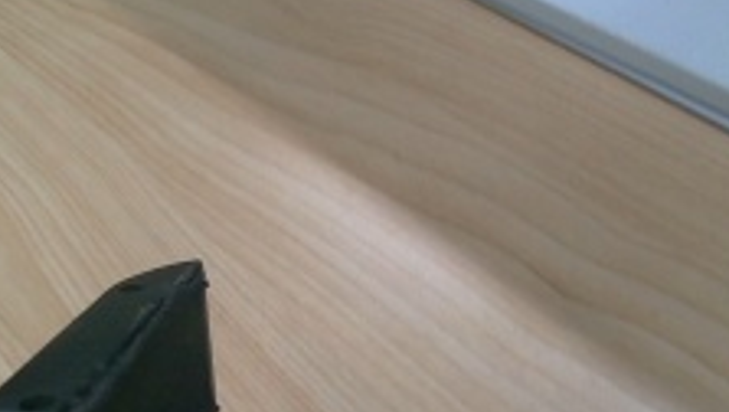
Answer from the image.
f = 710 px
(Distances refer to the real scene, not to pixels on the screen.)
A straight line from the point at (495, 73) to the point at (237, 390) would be 136 mm long.
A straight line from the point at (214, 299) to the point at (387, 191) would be 62 mm long.
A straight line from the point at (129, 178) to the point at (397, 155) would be 85 mm long.
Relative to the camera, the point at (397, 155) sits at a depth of 232 mm.
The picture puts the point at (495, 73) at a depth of 246 mm.
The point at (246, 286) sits 207 mm from the camera.
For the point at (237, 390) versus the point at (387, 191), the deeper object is the point at (387, 191).
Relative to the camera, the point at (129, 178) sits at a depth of 233 mm.
